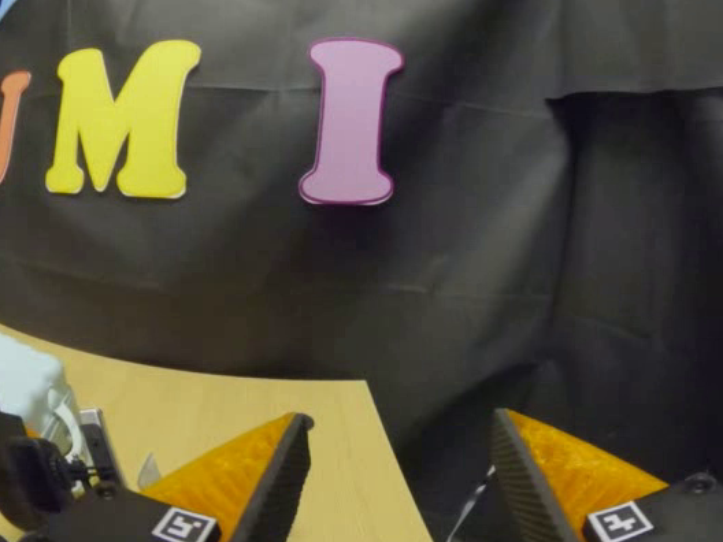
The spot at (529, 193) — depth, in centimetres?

83.0 centimetres

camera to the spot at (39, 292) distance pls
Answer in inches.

28.3 inches

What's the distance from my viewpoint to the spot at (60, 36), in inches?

23.6 inches

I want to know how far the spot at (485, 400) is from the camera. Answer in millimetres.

943 millimetres

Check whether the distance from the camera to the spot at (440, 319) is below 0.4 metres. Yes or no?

No

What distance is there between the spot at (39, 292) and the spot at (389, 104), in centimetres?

78.9 centimetres

